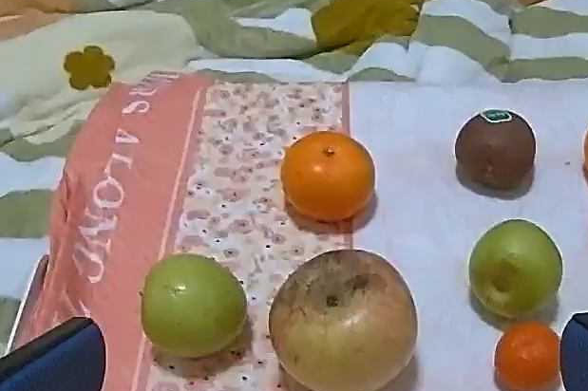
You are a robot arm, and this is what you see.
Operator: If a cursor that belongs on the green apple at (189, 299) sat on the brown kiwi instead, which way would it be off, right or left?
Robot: right
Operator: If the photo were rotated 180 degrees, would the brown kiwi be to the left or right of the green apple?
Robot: left
